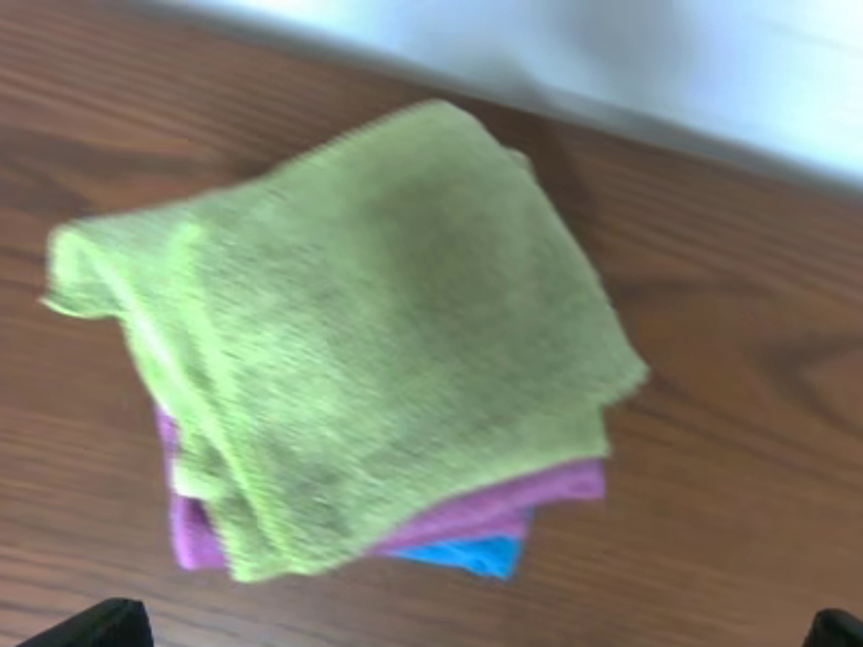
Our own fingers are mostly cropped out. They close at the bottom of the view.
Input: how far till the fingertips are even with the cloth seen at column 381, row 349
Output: It's 14.2cm.
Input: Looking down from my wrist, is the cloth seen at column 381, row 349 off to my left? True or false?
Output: true
